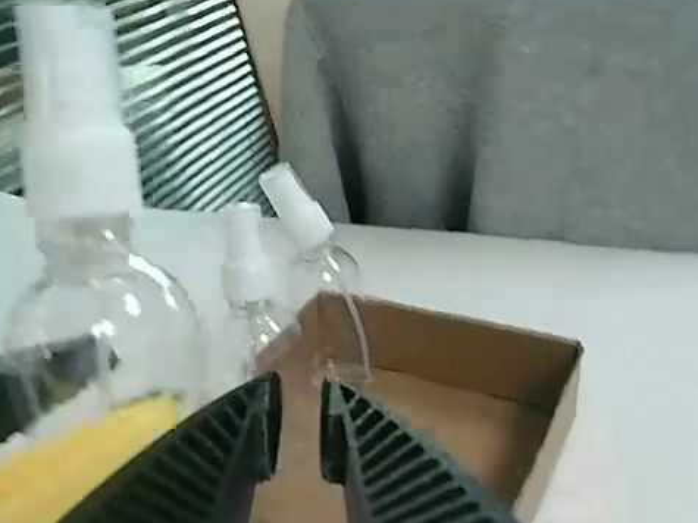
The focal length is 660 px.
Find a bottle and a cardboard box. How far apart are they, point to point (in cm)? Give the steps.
Bottle: at (103, 335), depth ≈ 14.8 cm
Cardboard box: at (485, 387), depth ≈ 39.9 cm
Difference in the image plane ≈ 15.2 cm
Depth difference = 39.9 - 14.8 = 25.1 cm
Distance = √(difference in the image plane² + depth difference²) = √(15.2² + 25.1²) = 29.3 cm
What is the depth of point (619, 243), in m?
0.533
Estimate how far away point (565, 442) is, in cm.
35.0
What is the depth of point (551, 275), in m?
0.483
